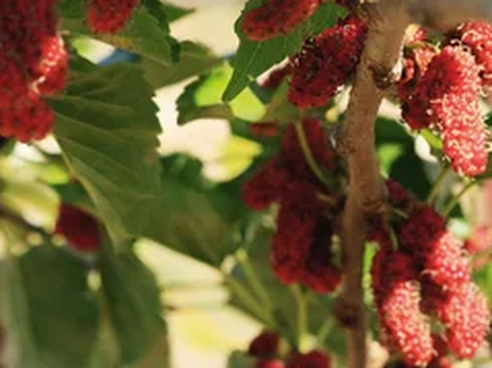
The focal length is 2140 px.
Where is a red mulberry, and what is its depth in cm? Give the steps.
Pixel: (402, 307)
Edge pixels: (383, 249), (418, 366)
Size in pixels = √((418 - 383)² + (366 - 249)²) = 122 px
Real size ≈ 3.0 cm
Depth = focal length · real size / size in pixels = 2140 · 3.0 / 122 = 52.6 cm
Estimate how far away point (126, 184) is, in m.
0.566
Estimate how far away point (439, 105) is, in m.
0.469
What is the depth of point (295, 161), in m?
0.605
